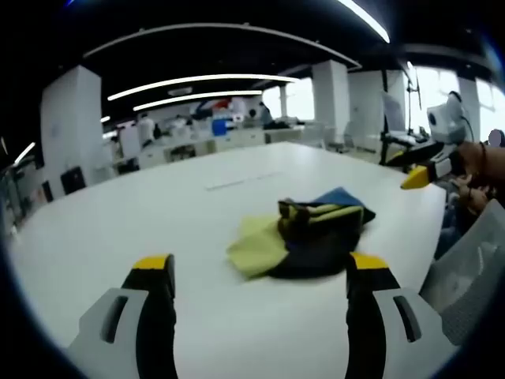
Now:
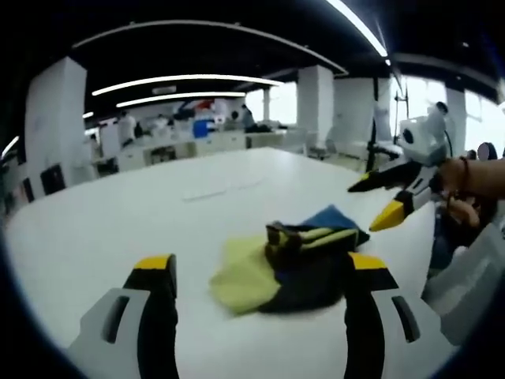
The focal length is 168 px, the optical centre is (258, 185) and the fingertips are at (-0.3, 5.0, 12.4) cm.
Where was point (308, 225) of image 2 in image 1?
[317, 202]
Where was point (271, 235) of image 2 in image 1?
[282, 210]
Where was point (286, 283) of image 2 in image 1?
[295, 251]
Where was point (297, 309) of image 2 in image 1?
[303, 277]
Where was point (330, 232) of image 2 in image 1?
[337, 208]
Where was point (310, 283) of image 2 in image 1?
[316, 251]
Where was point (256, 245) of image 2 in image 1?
[270, 221]
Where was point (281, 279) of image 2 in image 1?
[290, 247]
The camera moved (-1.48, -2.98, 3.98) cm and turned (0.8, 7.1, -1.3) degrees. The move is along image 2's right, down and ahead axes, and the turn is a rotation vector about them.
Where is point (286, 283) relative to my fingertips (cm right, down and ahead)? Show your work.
Match in image 1: (295, 251)
Lens distortion: too large to triangulate
Depth by eye ≈ 20.0 cm
Right of the camera ≈ 3.8 cm
Down from the camera ≈ 13.5 cm
Offset = (right, down, depth) - fingertips = (3.8, 13.5, 20.0) - (-0.3, 5.0, 12.4) = (4.1, 8.5, 7.6) cm
Would the fingertips close on that exact spot? no
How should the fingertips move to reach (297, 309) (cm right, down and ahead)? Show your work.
Match in image 1: (303, 277)
Lens distortion: too large to triangulate
Depth by eye ≈ 16.9 cm
Right of the camera ≈ 5.0 cm
Down from the camera ≈ 16.1 cm
Offset = (right, down, depth) - fingertips = (5.0, 16.1, 16.9) - (-0.3, 5.0, 12.4) = (5.3, 11.1, 4.5) cm
Would the fingertips close on that exact spot? no
